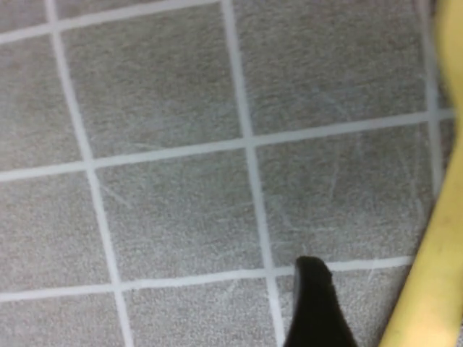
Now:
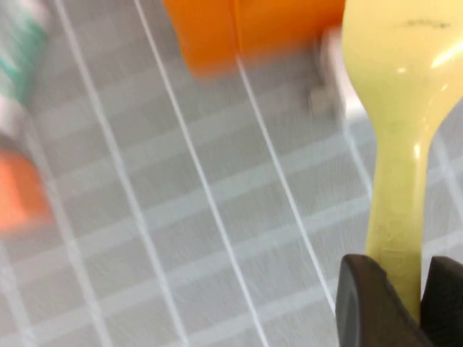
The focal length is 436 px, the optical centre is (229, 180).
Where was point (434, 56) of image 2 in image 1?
out of view
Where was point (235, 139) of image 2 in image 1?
out of view
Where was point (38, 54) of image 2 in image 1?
out of view
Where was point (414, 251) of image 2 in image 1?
moved
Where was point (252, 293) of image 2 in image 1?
[275, 220]
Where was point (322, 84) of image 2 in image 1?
out of view
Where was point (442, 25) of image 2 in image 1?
out of view
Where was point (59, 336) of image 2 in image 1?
out of view
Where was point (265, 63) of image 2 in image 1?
out of view
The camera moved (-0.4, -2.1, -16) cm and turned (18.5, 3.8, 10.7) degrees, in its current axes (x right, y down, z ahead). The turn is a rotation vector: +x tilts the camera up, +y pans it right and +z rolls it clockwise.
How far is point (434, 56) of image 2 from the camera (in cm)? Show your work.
Match in image 1: out of view, so can't triangulate
Depth ~ 11.9 cm
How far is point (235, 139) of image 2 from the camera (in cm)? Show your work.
Match in image 1: out of view, so can't triangulate
Depth ~ 29.7 cm
